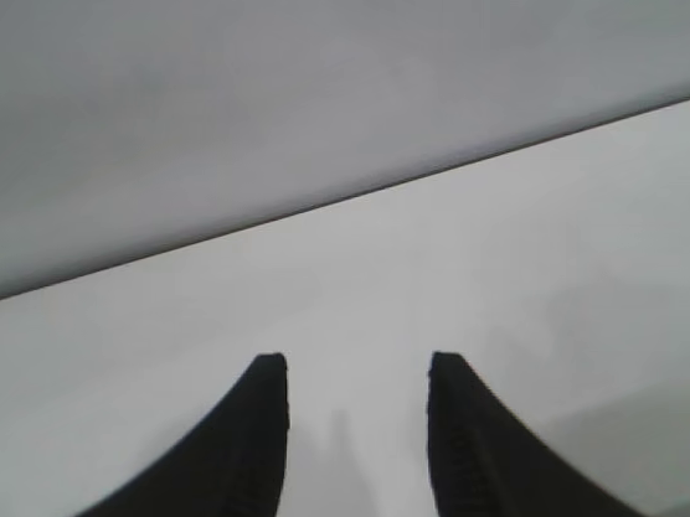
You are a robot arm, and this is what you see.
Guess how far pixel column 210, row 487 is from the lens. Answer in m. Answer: around 0.077 metres
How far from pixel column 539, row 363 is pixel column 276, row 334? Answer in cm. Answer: around 13.4 centimetres
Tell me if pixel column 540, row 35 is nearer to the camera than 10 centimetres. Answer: no
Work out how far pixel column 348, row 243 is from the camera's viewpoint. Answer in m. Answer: around 0.348 metres
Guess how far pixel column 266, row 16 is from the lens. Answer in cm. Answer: around 23.7 centimetres
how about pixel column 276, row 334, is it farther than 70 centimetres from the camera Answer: no
